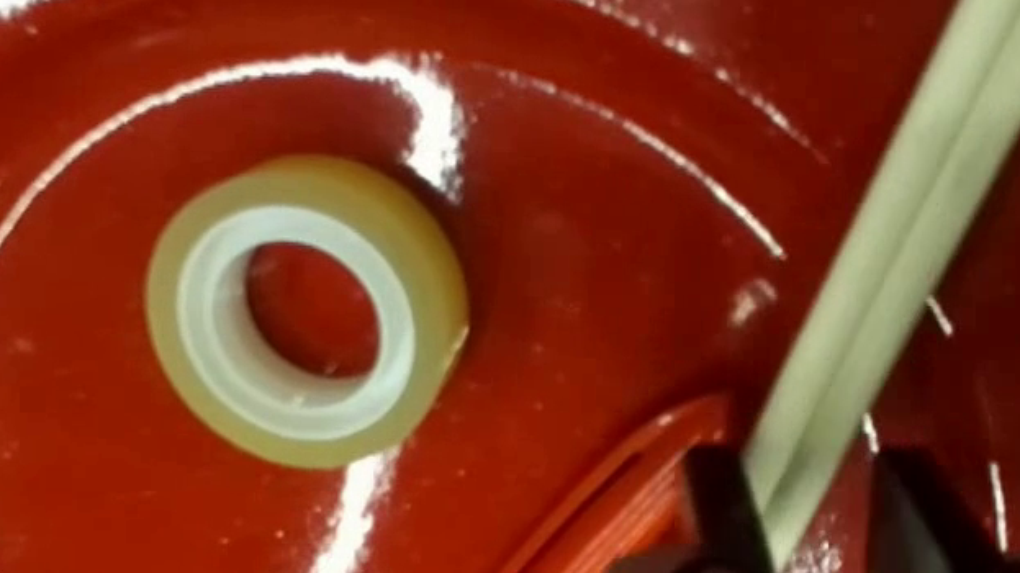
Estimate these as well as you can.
[request] If this photo were rotated 90 degrees clockwise, would the tape roll end up nearer the top or bottom?
[1] top
[2] bottom
[reply] [1] top
[request] If this photo were flipped horizontally, which side would the tape roll be on, right or left?
[1] right
[2] left
[reply] [1] right
